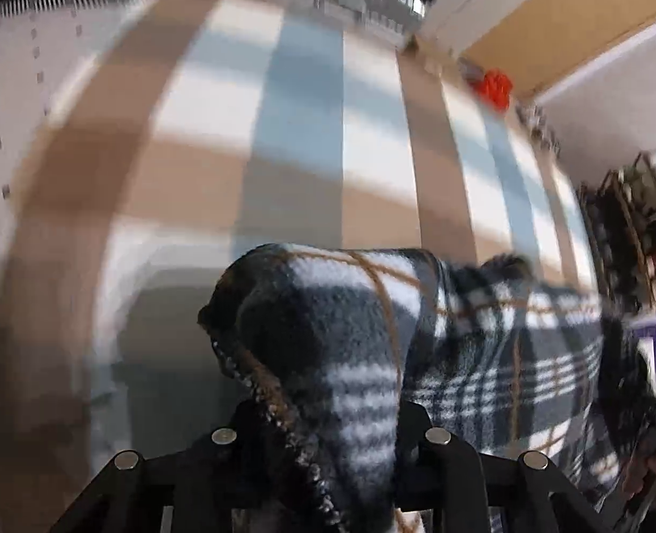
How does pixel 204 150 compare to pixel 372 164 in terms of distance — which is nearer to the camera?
pixel 204 150

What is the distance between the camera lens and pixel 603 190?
3.924 feet

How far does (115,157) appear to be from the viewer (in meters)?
0.138

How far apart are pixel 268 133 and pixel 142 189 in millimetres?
82

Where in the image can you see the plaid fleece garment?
(491, 355)

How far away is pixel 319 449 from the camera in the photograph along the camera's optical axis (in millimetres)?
69

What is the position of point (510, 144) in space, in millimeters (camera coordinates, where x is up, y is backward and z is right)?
(163, -362, 236)

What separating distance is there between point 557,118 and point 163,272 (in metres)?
2.345

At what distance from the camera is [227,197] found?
6.33 inches

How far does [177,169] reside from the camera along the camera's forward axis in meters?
0.152

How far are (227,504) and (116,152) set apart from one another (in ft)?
0.542

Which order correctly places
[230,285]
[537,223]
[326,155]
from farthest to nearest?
[537,223]
[326,155]
[230,285]

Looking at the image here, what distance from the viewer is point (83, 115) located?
134 mm

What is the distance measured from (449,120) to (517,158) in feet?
0.441

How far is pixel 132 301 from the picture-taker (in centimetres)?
12.5

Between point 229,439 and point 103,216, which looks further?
point 103,216

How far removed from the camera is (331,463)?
0.068m

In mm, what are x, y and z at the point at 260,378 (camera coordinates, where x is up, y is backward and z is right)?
(-28, -79, -17)
